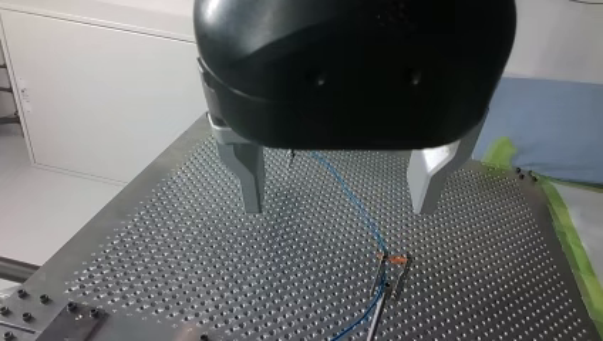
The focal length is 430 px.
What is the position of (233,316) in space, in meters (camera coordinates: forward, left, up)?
(0.566, 0.095, -0.173)

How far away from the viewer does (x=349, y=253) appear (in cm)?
70.3

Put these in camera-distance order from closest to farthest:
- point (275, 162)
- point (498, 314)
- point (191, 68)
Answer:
1. point (498, 314)
2. point (275, 162)
3. point (191, 68)

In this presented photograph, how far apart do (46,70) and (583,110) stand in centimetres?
187.8

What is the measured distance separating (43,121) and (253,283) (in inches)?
64.52

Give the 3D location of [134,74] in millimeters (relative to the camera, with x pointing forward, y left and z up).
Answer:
(1628, 645, 411)

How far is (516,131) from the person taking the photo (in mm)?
1178

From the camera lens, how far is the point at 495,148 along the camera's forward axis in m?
1.052

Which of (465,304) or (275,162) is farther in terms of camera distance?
(275,162)

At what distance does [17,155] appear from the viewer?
2046 millimetres

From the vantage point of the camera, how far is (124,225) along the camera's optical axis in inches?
27.14

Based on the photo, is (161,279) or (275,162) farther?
(275,162)

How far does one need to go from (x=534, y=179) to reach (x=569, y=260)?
0.294 m

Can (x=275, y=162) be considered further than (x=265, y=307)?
Yes

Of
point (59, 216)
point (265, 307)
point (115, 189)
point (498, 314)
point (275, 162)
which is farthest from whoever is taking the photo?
point (115, 189)

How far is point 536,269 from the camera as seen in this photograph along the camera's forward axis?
0.733 metres

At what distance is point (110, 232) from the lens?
670 millimetres

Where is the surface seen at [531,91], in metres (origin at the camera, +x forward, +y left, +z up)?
(1.288, -0.667, 0.274)

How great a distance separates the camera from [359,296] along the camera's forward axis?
2.055 ft

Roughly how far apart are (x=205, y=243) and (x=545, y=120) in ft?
3.320

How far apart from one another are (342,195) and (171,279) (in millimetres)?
371

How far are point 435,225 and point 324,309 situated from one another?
1.027 feet

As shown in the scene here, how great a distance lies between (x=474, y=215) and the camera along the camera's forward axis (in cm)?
84.9
